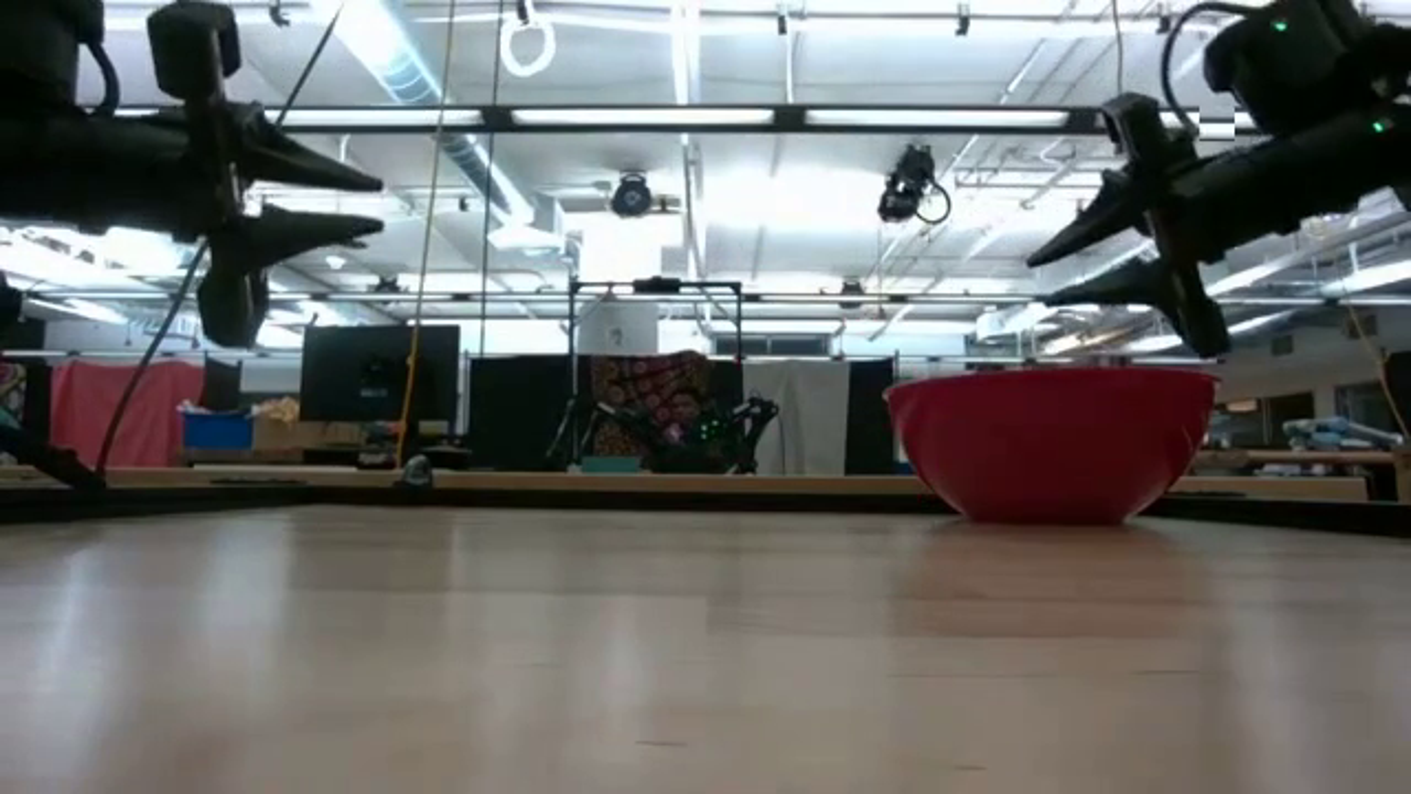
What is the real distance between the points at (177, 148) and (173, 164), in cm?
1.5
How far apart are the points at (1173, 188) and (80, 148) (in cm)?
62.5
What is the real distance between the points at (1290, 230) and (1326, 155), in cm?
4.4
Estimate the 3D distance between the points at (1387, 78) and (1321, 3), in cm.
6.9
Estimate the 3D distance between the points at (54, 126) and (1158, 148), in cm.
61.3
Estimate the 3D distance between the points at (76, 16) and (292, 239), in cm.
16.0
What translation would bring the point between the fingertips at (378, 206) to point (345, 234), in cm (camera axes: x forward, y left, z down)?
-0.6, 1.7, 1.9
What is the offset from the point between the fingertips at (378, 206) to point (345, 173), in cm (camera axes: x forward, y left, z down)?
-2.1, 1.0, -1.4
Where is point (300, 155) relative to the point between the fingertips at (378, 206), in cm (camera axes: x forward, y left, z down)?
-2.7, 3.3, -2.3
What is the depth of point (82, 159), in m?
0.367
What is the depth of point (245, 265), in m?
0.425
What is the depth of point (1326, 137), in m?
0.425
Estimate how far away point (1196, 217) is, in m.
0.449
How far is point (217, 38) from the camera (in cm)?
39.5
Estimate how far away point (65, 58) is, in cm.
39.0
